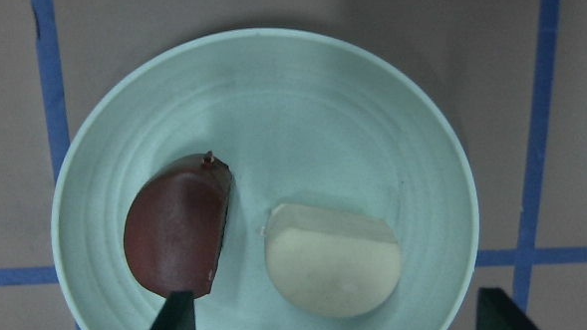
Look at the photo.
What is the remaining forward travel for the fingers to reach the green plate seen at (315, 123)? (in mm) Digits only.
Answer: 72
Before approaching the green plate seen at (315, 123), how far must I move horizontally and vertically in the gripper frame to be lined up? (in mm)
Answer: left: 3, up: 56
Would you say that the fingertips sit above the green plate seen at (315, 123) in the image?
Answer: no
